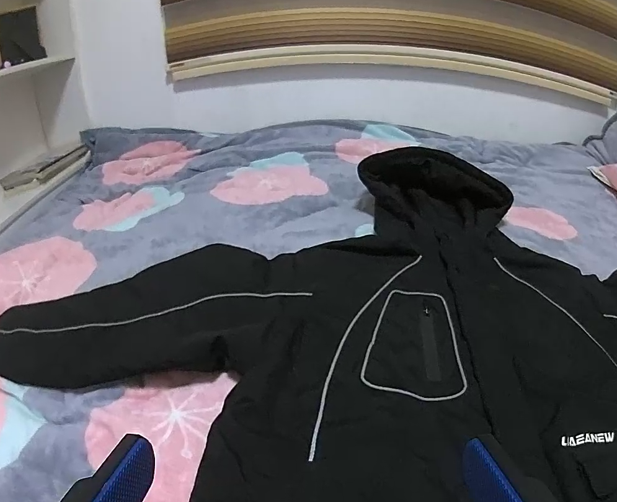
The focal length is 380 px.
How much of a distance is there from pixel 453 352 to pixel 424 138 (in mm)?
788

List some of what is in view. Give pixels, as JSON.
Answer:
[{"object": "white shelf", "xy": [4, 73]}]

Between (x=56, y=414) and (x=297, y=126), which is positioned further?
(x=297, y=126)

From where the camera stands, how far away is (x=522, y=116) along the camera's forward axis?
99.4 cm

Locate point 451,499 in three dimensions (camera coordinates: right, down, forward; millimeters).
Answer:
(100, 165, 210)

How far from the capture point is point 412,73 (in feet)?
3.21

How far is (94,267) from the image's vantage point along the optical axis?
0.55 m

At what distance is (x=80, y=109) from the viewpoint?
1.05 metres

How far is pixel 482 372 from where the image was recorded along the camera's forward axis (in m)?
0.33

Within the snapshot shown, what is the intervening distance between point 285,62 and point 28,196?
2.529ft

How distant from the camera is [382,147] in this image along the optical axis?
0.95 metres

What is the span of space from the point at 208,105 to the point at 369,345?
94.9 centimetres

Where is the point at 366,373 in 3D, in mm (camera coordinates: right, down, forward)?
(52, 108, 329)

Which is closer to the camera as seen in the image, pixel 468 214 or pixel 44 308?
pixel 44 308

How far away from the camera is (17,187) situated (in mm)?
864

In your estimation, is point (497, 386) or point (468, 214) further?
point (468, 214)

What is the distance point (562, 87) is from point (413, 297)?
96.6 cm

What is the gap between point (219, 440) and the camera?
0.26 metres
